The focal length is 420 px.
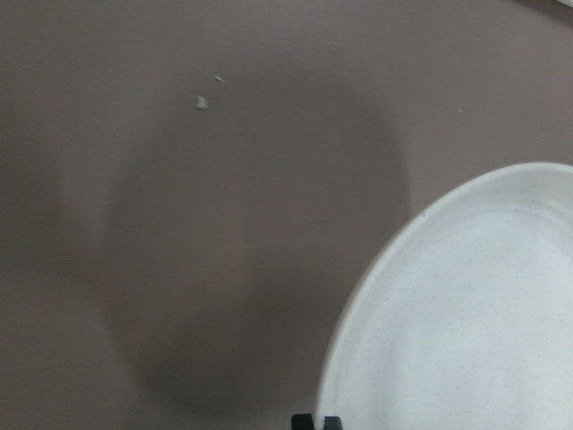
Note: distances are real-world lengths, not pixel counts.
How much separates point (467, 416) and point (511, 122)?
0.238 meters

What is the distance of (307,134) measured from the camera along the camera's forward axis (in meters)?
0.242

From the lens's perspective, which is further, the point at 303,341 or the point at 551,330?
the point at 303,341

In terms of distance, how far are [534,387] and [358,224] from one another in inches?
4.95

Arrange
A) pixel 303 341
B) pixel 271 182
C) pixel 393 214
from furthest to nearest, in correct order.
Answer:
1. pixel 393 214
2. pixel 303 341
3. pixel 271 182

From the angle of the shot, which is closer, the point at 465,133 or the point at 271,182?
the point at 271,182

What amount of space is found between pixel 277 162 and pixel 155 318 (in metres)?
0.106

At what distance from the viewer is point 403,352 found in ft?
0.573

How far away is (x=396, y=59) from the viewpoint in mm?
267

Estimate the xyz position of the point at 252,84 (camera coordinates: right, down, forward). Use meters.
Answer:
(-0.018, -0.071, 0.223)

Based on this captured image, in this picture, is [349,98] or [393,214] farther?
[393,214]

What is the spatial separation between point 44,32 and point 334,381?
0.189 meters

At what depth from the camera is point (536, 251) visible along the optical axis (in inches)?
7.57

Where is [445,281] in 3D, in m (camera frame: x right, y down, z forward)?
(0.068, 0.028, 0.180)

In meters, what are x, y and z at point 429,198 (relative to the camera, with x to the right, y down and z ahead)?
(0.100, -0.013, 0.293)

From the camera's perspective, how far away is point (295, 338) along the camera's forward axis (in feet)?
0.829

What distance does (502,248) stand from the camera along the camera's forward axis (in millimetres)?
187

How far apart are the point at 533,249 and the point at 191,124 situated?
0.174 metres

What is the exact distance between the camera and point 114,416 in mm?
207

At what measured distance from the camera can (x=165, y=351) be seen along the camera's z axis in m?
0.216

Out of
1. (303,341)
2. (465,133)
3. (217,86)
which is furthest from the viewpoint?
(465,133)

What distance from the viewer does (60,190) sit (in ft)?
0.611

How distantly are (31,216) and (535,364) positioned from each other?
23.8 centimetres
